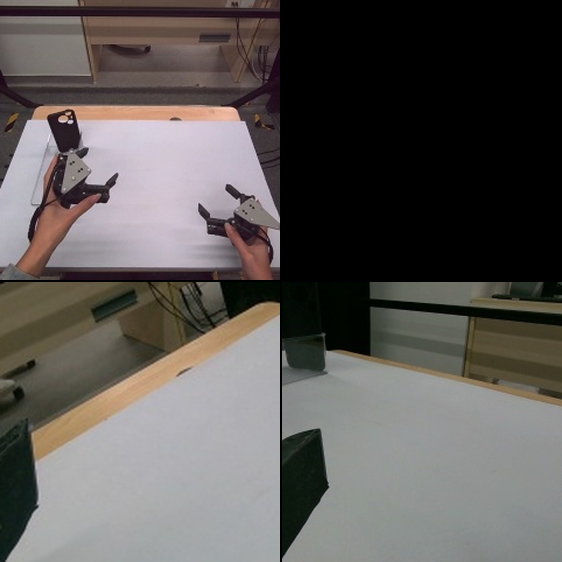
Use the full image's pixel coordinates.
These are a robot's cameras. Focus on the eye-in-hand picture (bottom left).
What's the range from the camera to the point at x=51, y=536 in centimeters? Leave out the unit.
34.8
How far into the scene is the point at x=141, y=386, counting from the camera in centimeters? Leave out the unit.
54.9
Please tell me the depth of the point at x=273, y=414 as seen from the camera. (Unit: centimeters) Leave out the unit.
39.2
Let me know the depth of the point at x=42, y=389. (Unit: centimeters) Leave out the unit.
197.5
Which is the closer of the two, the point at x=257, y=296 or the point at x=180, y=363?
point at x=180, y=363
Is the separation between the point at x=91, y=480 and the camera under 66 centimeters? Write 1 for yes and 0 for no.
1
